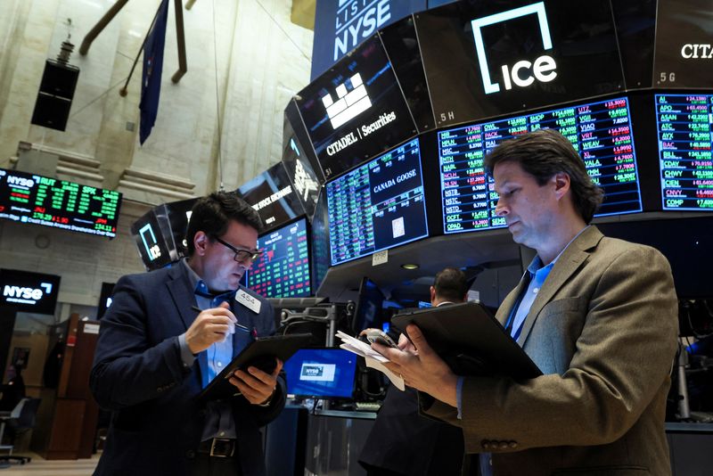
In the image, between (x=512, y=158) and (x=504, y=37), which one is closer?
(x=512, y=158)

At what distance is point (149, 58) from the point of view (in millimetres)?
9414

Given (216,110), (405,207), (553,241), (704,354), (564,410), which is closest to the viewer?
(564,410)

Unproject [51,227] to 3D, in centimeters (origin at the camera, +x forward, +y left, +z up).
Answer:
(1059, 587, 20)

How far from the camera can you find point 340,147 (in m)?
5.24

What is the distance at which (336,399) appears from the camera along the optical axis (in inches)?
155

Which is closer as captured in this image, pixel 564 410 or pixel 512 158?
pixel 564 410

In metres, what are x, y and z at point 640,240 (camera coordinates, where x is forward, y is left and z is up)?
(3.51, -1.81, -0.01)

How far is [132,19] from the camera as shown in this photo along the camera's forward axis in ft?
40.7

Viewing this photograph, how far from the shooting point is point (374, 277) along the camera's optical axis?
560cm

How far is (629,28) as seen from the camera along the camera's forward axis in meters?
3.60

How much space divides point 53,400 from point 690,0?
34.7 feet

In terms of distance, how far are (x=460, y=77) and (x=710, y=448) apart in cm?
287

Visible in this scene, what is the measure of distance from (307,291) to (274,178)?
6.01 ft

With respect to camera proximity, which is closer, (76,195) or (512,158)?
(512,158)

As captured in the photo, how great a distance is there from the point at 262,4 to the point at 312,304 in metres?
11.1

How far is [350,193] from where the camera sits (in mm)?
5211

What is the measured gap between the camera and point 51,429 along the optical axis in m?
9.03

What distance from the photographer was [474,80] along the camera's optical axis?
4.13 m

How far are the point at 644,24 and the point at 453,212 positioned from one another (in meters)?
1.78

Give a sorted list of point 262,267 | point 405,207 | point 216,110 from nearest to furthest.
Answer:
point 405,207
point 262,267
point 216,110

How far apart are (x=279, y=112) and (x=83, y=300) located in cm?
626

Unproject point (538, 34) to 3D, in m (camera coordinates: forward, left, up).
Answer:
(3.82, -1.26, 1.41)
